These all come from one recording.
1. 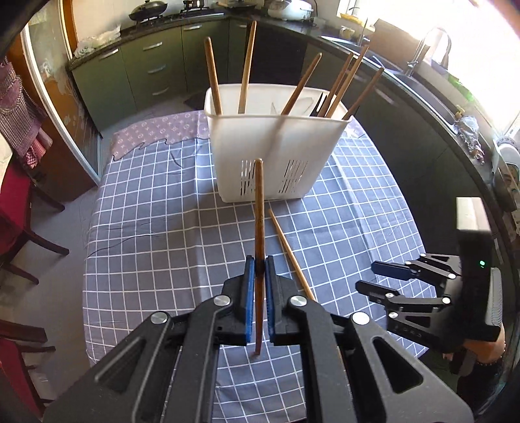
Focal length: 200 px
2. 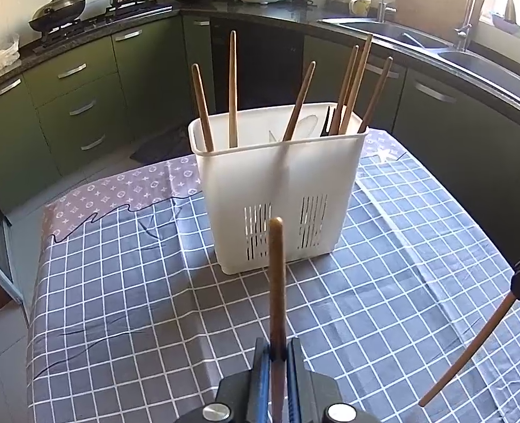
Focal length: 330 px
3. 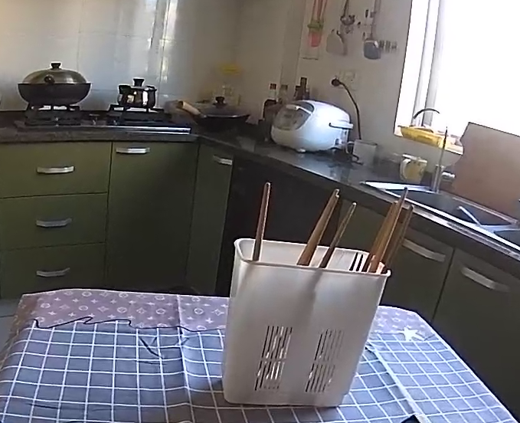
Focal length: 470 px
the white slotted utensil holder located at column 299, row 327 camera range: 43 cm
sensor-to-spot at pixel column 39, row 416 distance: 37 cm
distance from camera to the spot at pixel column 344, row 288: 42 cm
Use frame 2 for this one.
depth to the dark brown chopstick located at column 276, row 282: 11 cm
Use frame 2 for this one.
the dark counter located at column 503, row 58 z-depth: 92 cm
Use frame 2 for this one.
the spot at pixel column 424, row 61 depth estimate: 74 cm
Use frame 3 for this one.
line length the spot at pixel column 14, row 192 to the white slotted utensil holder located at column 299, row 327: 158 cm
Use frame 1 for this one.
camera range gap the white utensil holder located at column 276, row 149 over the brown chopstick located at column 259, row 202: 9 cm
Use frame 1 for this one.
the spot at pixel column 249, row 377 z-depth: 19 cm
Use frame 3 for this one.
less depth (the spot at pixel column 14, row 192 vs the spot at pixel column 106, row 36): The spot at pixel column 14, row 192
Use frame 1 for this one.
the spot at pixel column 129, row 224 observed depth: 26 cm
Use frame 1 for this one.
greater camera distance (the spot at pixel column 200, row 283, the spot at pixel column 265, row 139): The spot at pixel column 200, row 283
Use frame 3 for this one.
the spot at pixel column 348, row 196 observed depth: 134 cm
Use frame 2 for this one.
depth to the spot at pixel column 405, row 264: 35 cm
